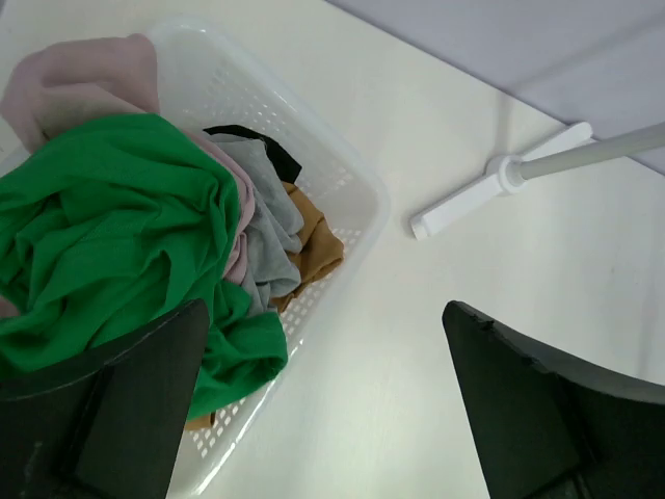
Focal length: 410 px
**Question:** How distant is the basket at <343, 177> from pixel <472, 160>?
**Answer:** Just about 25.6 cm.

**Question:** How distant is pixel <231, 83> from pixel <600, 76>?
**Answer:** Just about 47.9 cm.

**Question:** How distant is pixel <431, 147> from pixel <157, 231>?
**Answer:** Just about 40.0 cm.

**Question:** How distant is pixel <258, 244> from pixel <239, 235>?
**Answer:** Just about 1.9 cm.

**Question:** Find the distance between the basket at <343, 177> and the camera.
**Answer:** That's 40.9 cm.

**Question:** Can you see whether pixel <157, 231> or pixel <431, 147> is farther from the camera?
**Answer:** Probably pixel <431, 147>.

